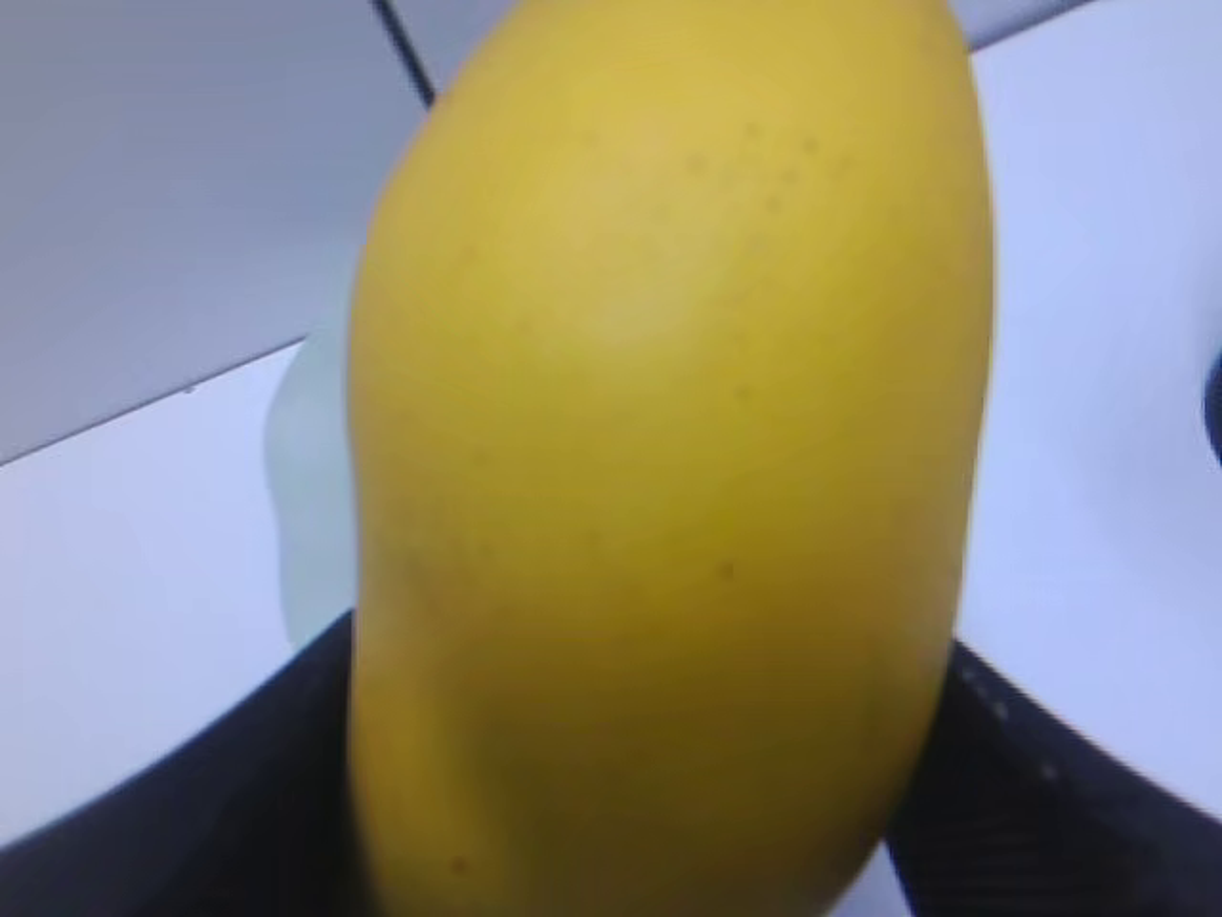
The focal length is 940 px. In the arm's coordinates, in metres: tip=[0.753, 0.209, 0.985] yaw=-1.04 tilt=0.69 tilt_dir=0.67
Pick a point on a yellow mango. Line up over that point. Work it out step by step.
Yellow mango: pixel (669, 438)
Going straight down, the gripper lands at: (632, 699)
Gap right in the picture ~ 0.009 m
Gap up in the picture ~ 0.015 m
Picture right, in the arm's axes = (cos(yaw), sin(yaw)) = (cos(-1.04), sin(-1.04)) = (0.506, -0.862)
Picture up, in the arm's axes = (-sin(yaw), cos(yaw)) = (0.862, 0.506)
Move = gap right * picture right + gap up * picture up = 0.009 * (0.506, -0.862) + 0.015 * (0.862, 0.506) = (0.017, 0.000) m
Target = tip + move = (0.753, 0.209) + (0.017, 0.000) = (0.770, 0.209) m
Distance to move = sqrt(0.017**2 + 0.000**2) = 0.017 m
Lined up before the move (within 0.02 m)? 0.017 < 0.02, so yes
